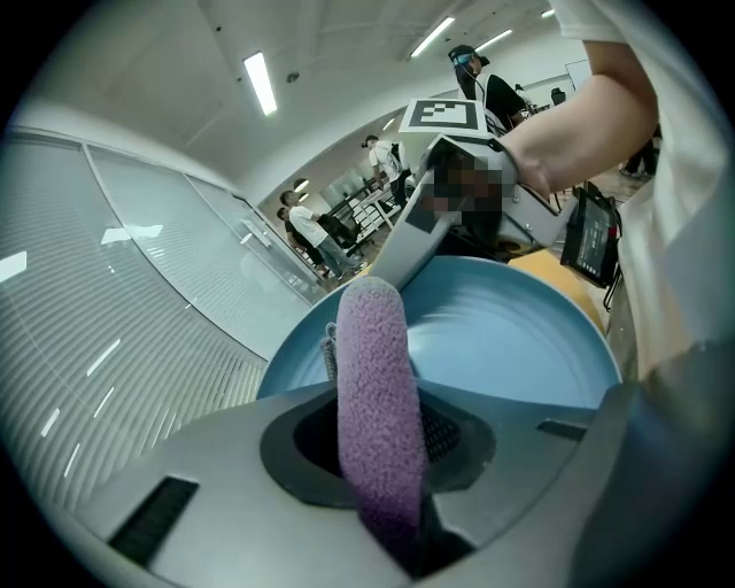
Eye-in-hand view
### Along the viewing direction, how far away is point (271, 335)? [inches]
35.5 inches

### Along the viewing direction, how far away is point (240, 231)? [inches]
60.9 inches

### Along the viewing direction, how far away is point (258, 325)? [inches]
34.1 inches

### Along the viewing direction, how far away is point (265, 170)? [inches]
109.1 inches

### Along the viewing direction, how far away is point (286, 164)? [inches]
113.2 inches

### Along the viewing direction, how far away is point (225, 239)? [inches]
44.9 inches

